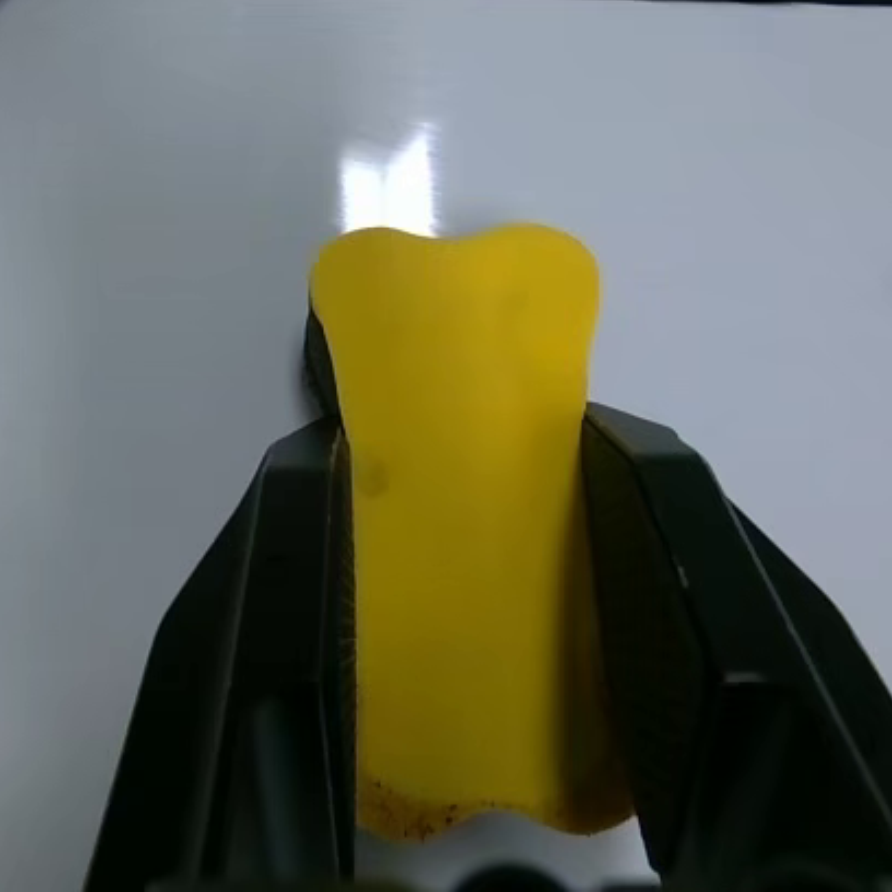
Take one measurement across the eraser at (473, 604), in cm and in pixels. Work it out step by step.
Physical size ≈ 6.2 cm
Endpoints: (452, 240), (486, 809)
Apparent size = √((486 - 452)² + (809 - 240)²) = 570 px
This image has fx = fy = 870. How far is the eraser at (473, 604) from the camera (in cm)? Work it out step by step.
Depth = focal length × physical size / apparent size = 870 × 6.2 / 570 = 9.5 cm
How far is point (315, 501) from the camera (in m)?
0.08
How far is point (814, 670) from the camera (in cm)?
6.2
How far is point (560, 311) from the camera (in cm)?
10.2
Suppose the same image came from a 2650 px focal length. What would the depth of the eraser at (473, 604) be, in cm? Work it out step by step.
Depth = focal length × physical size / apparent size = 2650 × 6.2 / 570 = 28.8 cm
